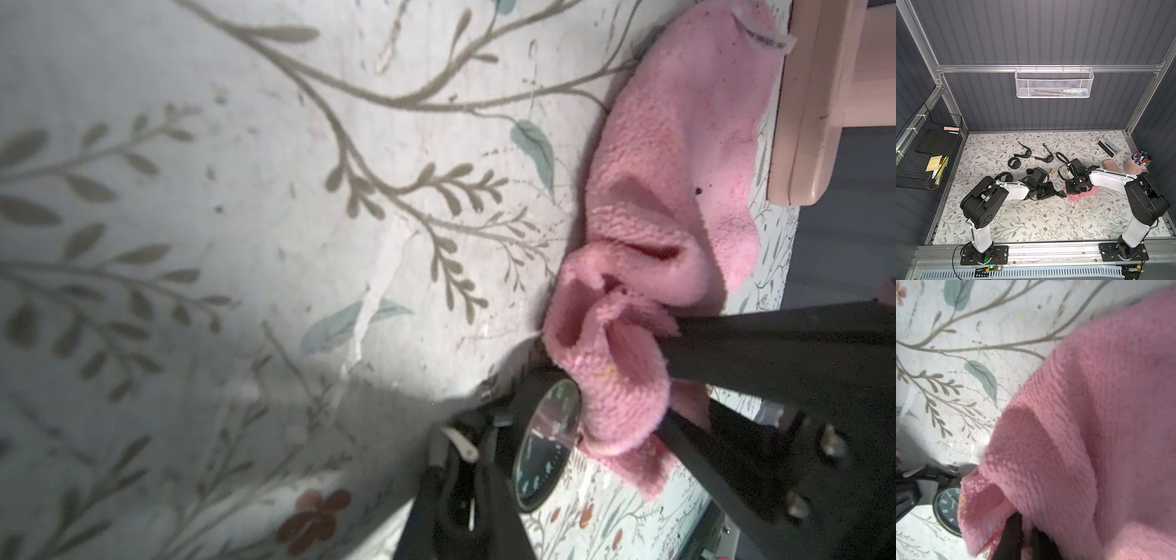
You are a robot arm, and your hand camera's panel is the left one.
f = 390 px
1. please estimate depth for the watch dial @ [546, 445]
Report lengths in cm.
11.8 cm
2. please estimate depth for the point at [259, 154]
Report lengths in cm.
6.2 cm
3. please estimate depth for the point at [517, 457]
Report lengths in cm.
10.6 cm
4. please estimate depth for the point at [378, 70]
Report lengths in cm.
7.1 cm
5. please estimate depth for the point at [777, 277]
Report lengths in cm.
40.4 cm
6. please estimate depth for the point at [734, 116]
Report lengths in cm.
17.2 cm
